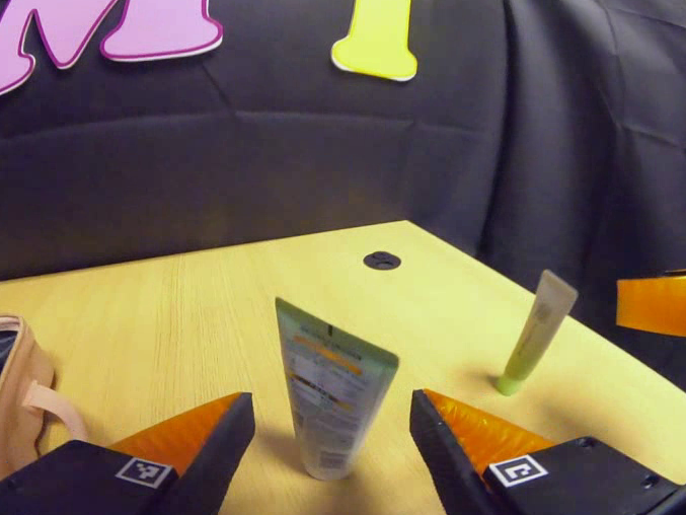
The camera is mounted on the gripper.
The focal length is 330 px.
So which is further, pixel column 505, row 157 or pixel column 143, row 454? pixel column 505, row 157
what depth is pixel column 376, row 212 at 56.7 centimetres
Who's farther from the camera here, pixel column 439, row 275 or pixel column 449, row 370? pixel column 439, row 275
Of the two, pixel column 227, row 123 and pixel column 517, row 198, which one is farther back? pixel column 517, row 198
